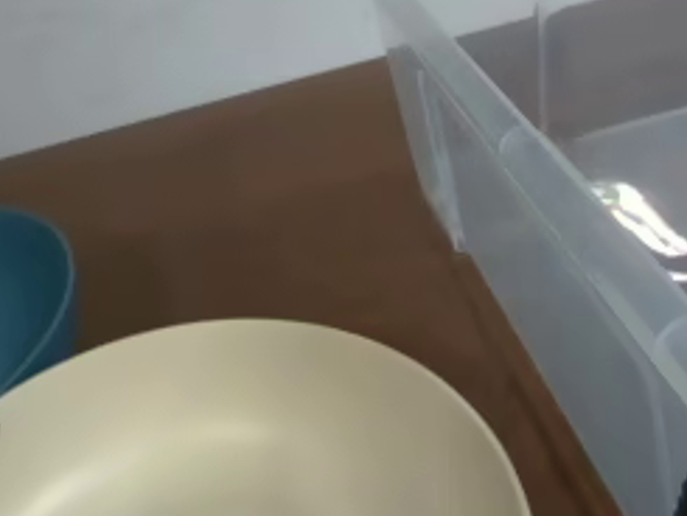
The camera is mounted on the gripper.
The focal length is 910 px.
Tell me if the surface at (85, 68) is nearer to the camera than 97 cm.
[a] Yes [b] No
[a]
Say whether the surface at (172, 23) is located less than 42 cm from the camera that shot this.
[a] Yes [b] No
[b]
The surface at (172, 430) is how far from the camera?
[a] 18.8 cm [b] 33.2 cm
[b]
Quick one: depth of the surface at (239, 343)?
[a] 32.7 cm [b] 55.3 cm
[a]
